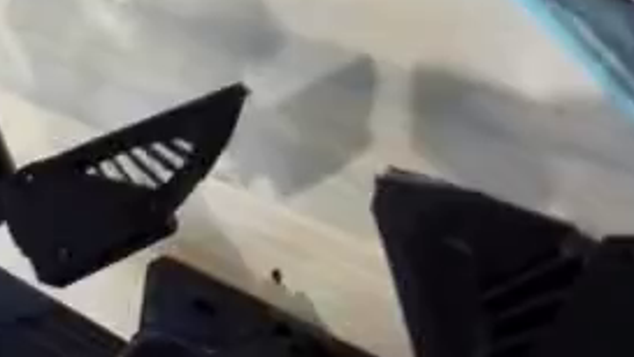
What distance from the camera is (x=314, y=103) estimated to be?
438 mm

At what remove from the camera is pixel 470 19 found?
0.391 m

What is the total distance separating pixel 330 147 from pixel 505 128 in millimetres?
88

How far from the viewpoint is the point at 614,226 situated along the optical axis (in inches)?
15.02

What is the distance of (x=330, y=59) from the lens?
42.8cm

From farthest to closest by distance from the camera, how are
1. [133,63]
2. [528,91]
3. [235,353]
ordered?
1. [133,63]
2. [235,353]
3. [528,91]

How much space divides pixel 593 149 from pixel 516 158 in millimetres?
32

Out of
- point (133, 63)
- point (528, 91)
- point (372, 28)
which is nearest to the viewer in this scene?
point (528, 91)

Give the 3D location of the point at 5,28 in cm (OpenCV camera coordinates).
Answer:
(-20.6, -10.0, 53.8)

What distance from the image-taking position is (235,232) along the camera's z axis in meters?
0.480

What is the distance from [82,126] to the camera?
52.2 cm

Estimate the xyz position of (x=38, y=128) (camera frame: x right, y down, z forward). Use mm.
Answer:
(-184, -33, 542)

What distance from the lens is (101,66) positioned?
0.504 meters

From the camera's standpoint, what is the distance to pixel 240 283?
19.12 inches

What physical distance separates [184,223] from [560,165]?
0.214 meters

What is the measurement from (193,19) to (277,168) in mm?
95

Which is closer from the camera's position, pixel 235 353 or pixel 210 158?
pixel 210 158

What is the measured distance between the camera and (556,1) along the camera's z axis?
11.19 inches

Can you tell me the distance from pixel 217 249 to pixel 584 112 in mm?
213

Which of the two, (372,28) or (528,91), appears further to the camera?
(372,28)

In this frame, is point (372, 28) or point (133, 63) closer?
point (372, 28)

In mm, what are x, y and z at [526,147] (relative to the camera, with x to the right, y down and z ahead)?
(89, -14, 392)
